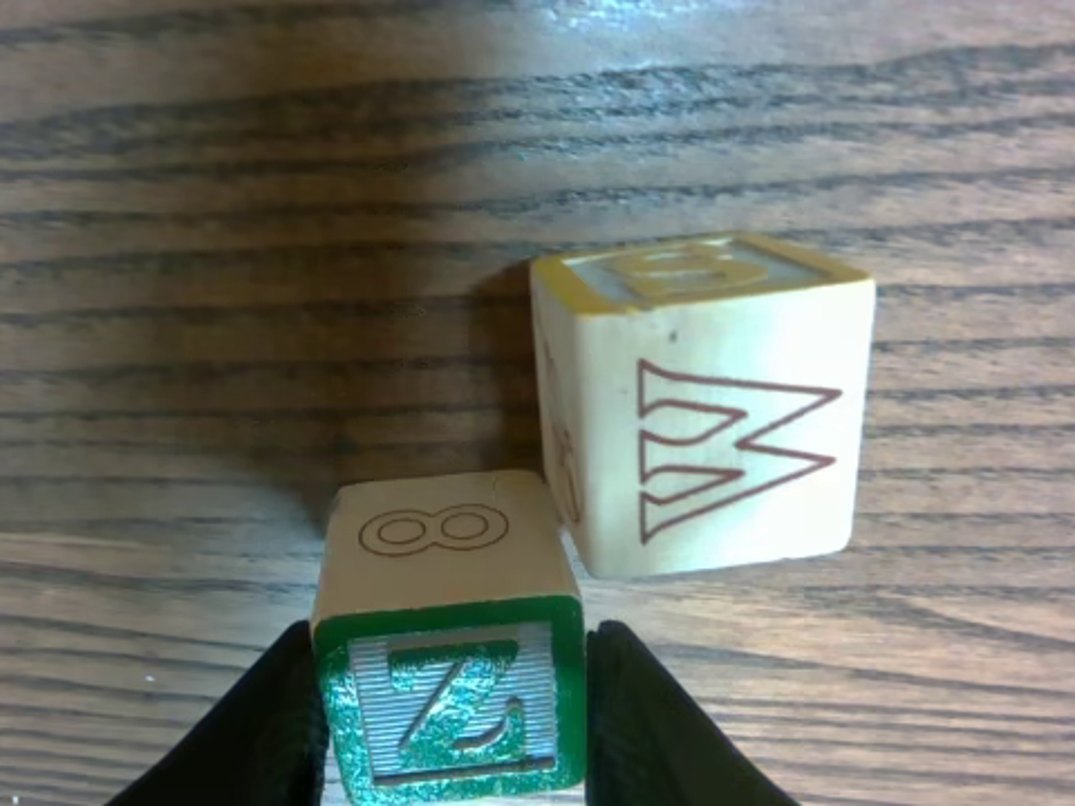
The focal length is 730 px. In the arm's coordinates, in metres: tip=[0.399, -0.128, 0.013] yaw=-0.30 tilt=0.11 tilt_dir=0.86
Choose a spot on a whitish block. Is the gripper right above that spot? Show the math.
Whitish block: at (449, 623)
Going straight down, the gripper lands at: (440, 661)
Gap right in the picture ≈ 0.001 m
Gap up in the picture ≈ 0.015 m
Picture right, in the arm's axes = (cos(yaw), sin(yaw)) = (cos(-0.30), sin(-0.30)) = (0.955, -0.296)
Picture up, in the arm's axes = (-sin(yaw), cos(yaw)) = (0.296, 0.955)
Move = gap right * picture right + gap up * picture up = 0.001 * (0.955, -0.296) + 0.015 * (0.296, 0.955) = (0.005, 0.014) m
Goal = tip + move = (0.399, -0.128) + (0.005, 0.014) = (0.404, -0.114) m
Distance to move = sqrt(0.005^2 + 0.014^2) = 0.015 m
Lined up (within 0.02 m)? 0.015 < 0.02, so yes
